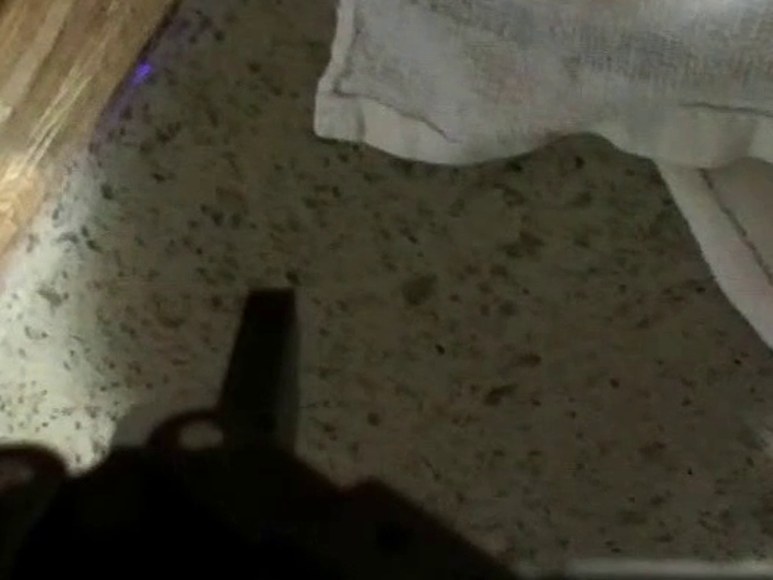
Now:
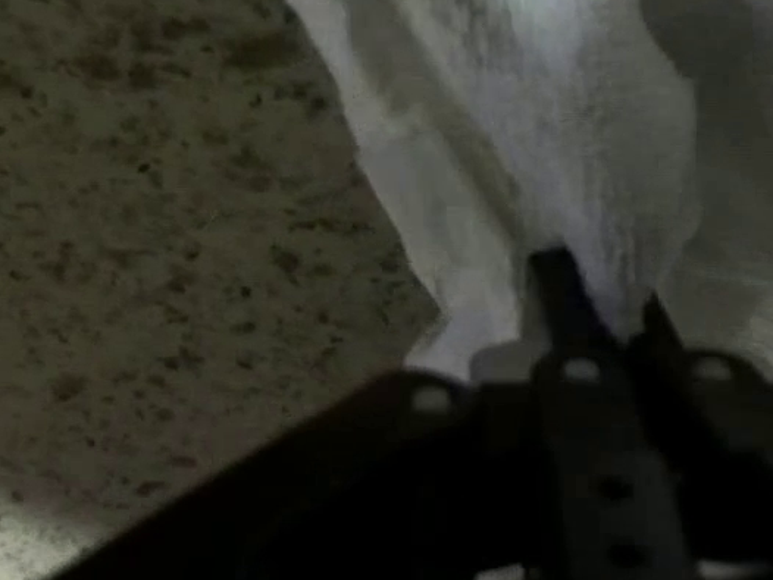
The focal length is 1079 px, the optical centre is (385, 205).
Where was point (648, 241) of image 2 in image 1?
moved
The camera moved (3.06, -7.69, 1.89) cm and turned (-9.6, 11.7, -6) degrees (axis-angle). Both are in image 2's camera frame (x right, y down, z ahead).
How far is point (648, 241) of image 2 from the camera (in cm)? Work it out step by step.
Same point in image 1: it moved, so can't triangulate
Estimated depth ≈ 15.4 cm
